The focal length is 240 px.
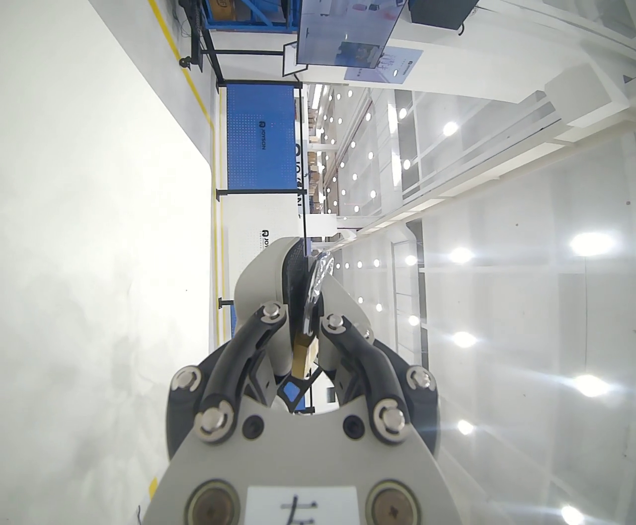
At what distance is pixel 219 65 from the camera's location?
289.9 cm

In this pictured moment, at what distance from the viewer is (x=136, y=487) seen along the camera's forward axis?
0.298 metres

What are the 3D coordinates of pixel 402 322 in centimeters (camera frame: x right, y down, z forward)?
(243.2, 154.1, 614.4)

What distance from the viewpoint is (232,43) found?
2558 mm

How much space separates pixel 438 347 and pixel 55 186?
614.0cm

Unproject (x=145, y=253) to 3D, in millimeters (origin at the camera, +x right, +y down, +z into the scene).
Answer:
(-239, -14, 339)

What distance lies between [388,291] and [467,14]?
5.516m

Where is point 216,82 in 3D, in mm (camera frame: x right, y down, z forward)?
(-1266, -2470, 3125)

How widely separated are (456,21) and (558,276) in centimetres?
359.3

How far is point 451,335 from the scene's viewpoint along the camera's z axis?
15.868 feet

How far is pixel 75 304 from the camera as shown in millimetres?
216

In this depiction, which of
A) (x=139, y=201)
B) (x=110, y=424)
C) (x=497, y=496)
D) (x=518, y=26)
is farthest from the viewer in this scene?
(x=497, y=496)

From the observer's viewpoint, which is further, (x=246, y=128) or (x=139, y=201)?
(x=246, y=128)

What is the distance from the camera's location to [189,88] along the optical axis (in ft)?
7.257

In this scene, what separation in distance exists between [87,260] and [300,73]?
3783 millimetres

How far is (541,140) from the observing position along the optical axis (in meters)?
2.957

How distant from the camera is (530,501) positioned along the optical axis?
338.0cm

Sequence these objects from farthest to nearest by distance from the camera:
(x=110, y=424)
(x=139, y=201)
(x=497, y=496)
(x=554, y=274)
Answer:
(x=497, y=496)
(x=554, y=274)
(x=139, y=201)
(x=110, y=424)

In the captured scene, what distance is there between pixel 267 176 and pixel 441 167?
376.5 centimetres

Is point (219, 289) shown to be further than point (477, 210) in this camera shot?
No

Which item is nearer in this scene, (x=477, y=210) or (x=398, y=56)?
(x=398, y=56)

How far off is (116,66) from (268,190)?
10.144 ft

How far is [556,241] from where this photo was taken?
319.4cm
